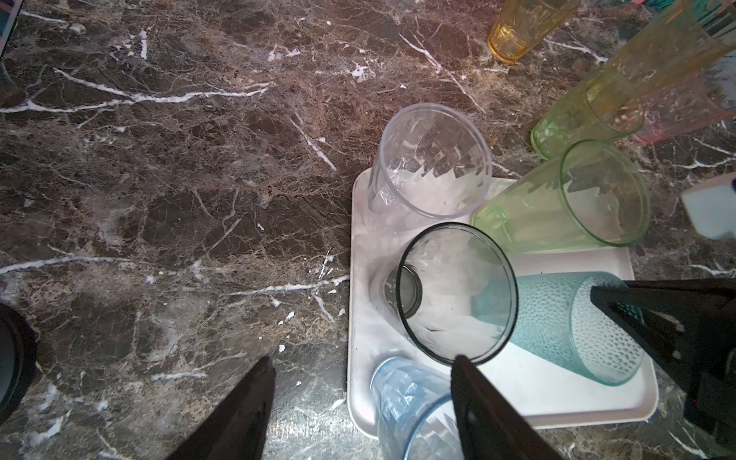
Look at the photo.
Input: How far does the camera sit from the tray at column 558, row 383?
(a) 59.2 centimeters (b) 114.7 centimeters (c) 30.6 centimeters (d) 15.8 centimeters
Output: (c) 30.6 centimeters
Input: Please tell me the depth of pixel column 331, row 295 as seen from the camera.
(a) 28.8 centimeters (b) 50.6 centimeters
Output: (a) 28.8 centimeters
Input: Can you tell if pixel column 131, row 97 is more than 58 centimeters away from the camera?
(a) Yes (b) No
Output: (b) No
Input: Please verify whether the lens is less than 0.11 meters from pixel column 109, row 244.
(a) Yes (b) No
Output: (b) No
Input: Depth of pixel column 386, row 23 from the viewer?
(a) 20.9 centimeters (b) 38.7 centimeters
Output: (b) 38.7 centimeters
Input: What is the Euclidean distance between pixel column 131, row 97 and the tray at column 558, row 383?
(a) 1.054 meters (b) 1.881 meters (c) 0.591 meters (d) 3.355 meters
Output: (c) 0.591 meters
